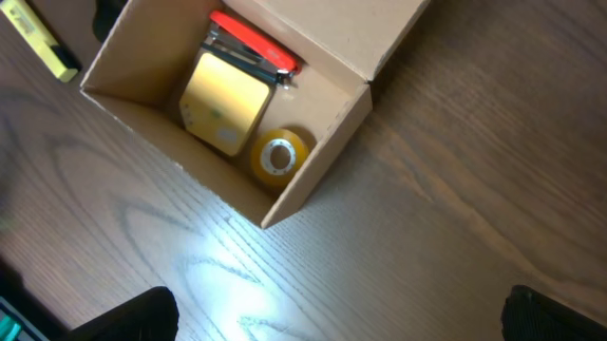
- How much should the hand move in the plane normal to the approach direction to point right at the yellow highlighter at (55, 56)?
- Go 303mm left and 49mm up.
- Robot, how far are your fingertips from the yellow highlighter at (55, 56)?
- About 441mm straight-line.
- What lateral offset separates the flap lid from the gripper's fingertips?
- Estimate: 14mm right.
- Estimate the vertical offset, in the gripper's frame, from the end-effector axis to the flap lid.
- 74mm up.
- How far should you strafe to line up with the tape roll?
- Probably 59mm left.
